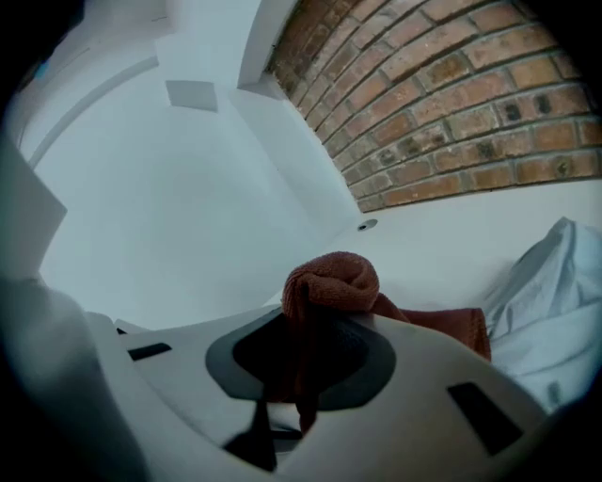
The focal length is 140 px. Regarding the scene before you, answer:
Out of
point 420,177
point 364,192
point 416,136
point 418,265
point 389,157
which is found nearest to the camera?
point 418,265

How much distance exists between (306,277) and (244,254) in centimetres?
36.2

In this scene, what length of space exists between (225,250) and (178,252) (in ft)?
0.525

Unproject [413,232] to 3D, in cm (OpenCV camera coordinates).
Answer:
(24.6, -1.2, 26.4)

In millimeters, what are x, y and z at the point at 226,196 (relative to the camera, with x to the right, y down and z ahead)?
(-229, -127, 396)

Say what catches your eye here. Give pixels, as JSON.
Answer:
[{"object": "canopy", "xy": [550, 293]}, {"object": "cloth", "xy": [331, 281]}]

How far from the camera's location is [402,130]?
25.6 cm

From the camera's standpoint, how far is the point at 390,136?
28.7 centimetres

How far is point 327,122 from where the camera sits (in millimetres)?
397

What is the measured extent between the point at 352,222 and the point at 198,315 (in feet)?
2.097

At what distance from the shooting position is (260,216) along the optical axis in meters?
0.420

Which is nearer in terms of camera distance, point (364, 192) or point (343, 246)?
point (343, 246)

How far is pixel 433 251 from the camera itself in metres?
0.192

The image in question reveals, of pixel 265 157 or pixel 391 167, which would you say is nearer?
pixel 391 167

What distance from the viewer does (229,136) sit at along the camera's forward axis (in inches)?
15.10

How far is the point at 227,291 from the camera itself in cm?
40.2

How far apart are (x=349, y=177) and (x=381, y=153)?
153mm

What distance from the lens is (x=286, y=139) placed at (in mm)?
440
